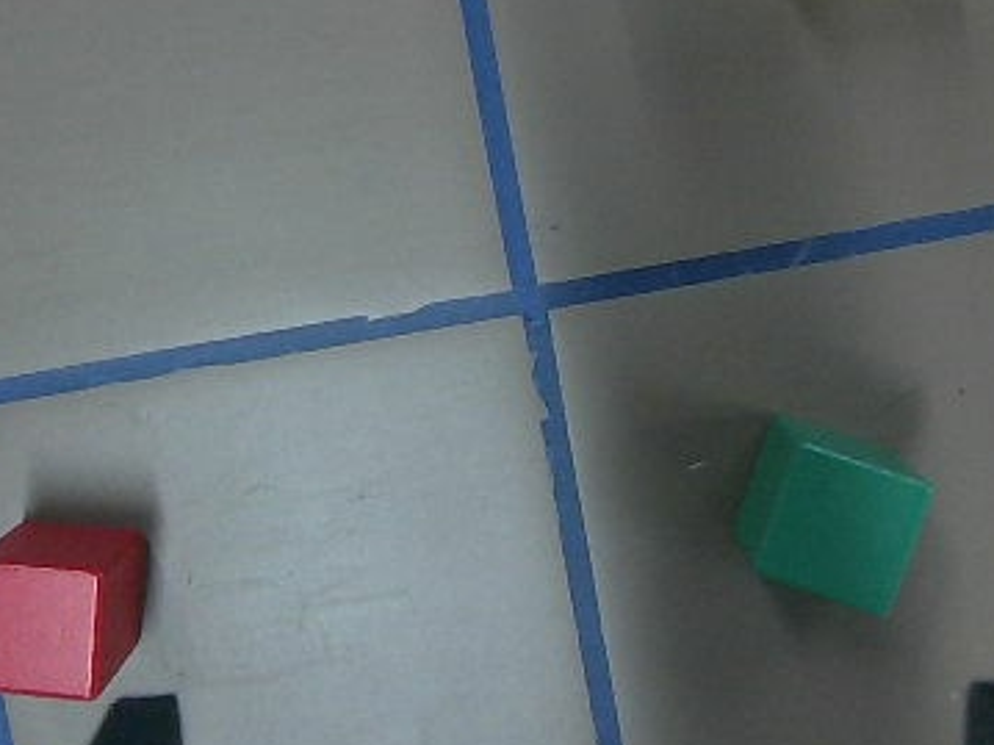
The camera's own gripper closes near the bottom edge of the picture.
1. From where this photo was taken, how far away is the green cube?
17.4 in
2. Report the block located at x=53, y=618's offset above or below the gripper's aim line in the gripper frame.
Down by 4.1 in
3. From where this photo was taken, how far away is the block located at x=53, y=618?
18.0 in
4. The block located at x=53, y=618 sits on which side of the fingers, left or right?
Left
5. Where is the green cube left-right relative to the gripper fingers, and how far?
Right by 4.4 in
